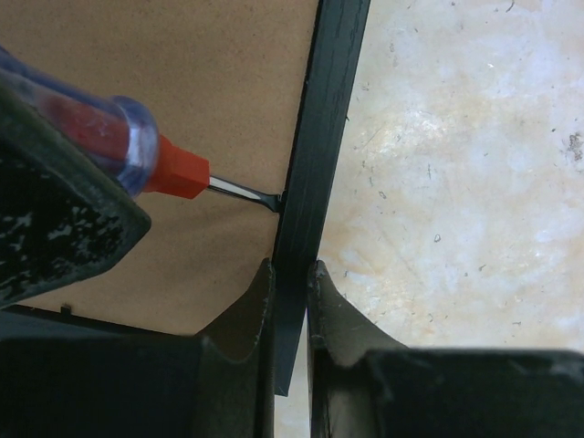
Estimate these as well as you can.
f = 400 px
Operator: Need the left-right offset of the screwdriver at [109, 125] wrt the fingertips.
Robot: Roughly 0.030 meters left for the screwdriver at [109, 125].
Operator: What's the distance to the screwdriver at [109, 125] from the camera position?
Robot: Somewhere near 0.065 meters.
